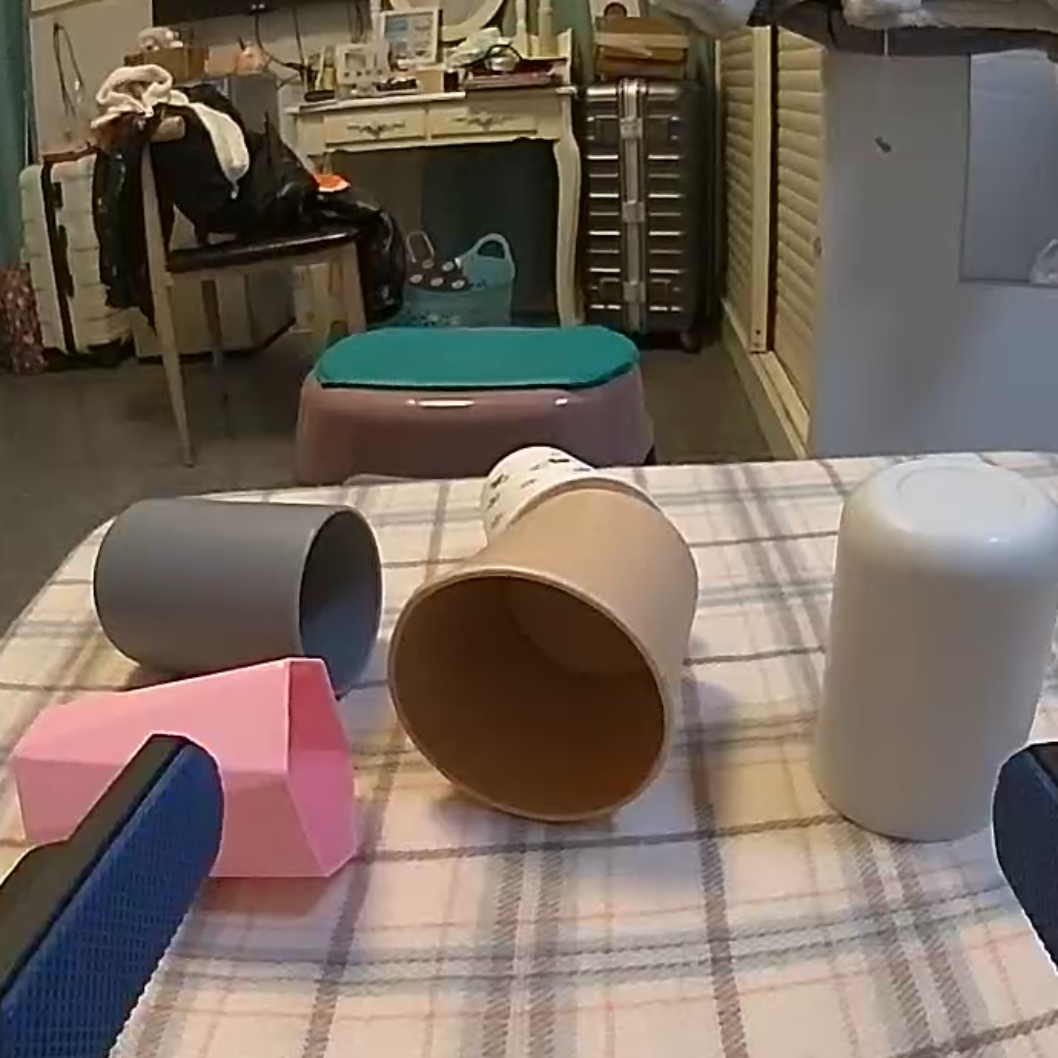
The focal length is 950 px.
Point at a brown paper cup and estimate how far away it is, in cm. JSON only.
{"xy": [533, 671], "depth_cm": 32.9}
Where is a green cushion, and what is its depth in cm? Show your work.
Pixel: (389, 360)
Opposite edges: (318, 359), (636, 357)
Span in the image = √((636 − 318)² + (359 − 357)²) = 318 px
Physical span ≈ 30.8 cm
Depth = focal length × physical span ÷ span in the image = 950 × 30.8 ÷ 318 = 92.0 cm
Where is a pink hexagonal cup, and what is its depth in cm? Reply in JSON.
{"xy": [269, 719], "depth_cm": 23.2}
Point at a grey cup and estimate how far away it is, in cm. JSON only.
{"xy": [200, 588], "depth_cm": 31.5}
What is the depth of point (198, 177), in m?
1.65
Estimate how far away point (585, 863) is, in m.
0.26
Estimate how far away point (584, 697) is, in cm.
32.6
